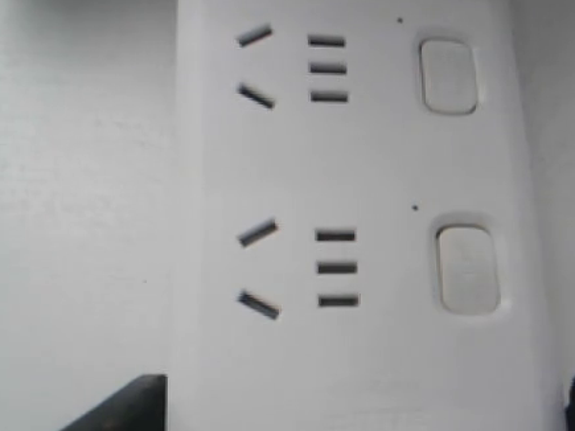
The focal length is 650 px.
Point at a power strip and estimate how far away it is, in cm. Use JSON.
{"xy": [366, 395], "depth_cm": 11.4}
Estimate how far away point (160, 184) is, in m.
0.149
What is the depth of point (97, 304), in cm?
13.9
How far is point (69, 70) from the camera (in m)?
0.153
